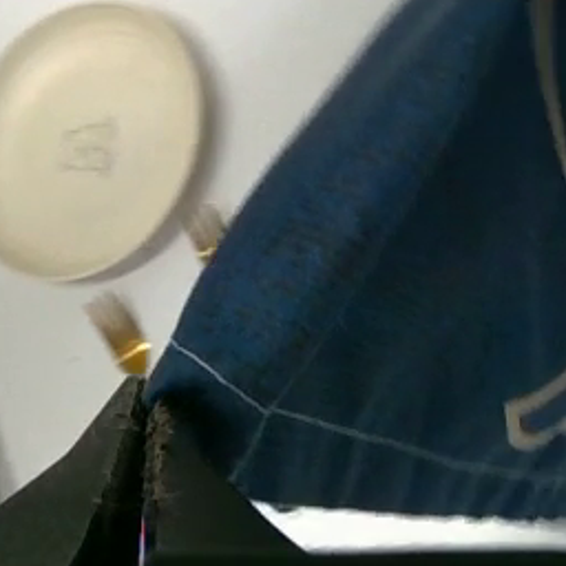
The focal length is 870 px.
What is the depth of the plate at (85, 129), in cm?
60.8
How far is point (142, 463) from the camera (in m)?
0.108
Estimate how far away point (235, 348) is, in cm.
14.0
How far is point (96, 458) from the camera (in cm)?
10.6
